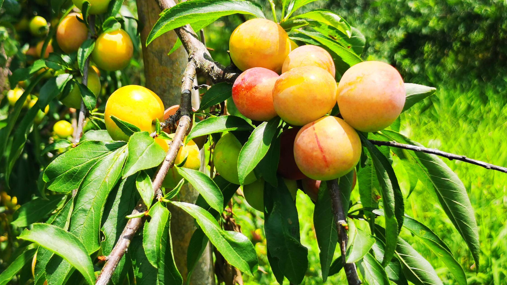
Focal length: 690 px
[request] 8.6 centimetres wide hole, the red blushed plum at (371,96) pass or not
Reply YES or NO.
[reply] YES
[request] Can you tell how far the green leaf at (158,276) is from the camera, in cm?
[reply] 46.9
[request] Straight-line distance, the green leaf at (158,276) to the red blushed plum at (371,96), in cm?
[reply] 18.9
[request] Compute the depth of the red blushed plum at (371,96) in camera coordinates. Use cm.
[reply] 46.8
